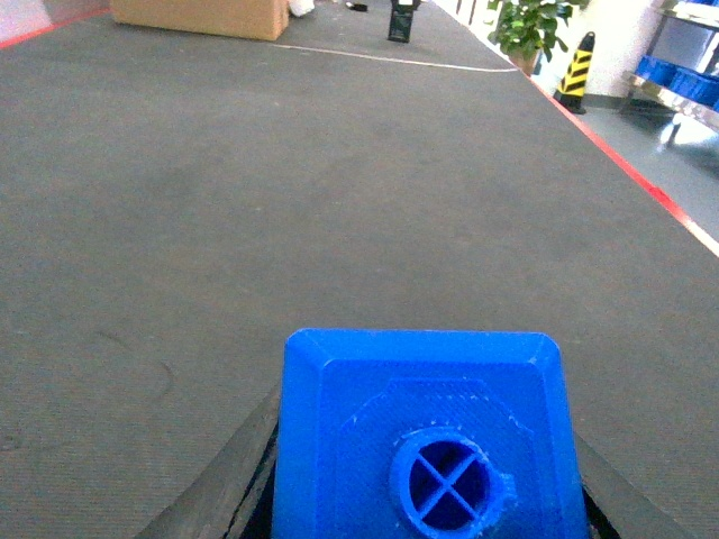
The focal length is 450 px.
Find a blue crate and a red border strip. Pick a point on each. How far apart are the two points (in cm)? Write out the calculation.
Blue crate: at (430, 435), depth ≈ 6.7 cm
Red border strip: at (38, 33), depth ≈ 110.7 cm
Offset across the image ≈ 103.1 cm
Depth offset = 110.7 - 6.7 = 104.0 cm
Distance = √(offset across the image² + depth offset²) = √(103.1² + 104.0²) = 146.4 cm
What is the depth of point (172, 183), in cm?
60.4
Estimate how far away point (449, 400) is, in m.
0.07
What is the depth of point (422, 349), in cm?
7.1
